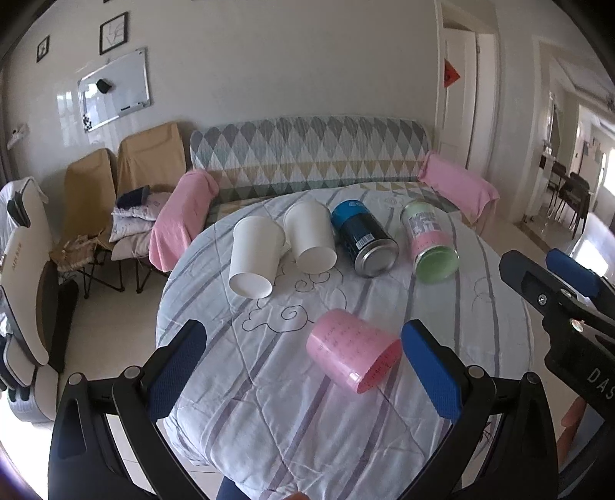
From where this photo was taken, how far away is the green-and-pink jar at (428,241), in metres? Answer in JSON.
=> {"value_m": 0.264}
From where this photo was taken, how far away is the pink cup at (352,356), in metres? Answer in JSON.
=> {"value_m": 0.162}
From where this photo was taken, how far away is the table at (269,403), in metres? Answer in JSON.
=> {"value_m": 0.176}
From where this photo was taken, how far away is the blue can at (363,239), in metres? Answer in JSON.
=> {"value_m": 0.279}
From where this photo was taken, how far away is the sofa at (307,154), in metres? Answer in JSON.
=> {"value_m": 1.261}
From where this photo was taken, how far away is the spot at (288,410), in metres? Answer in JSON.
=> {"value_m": 0.170}
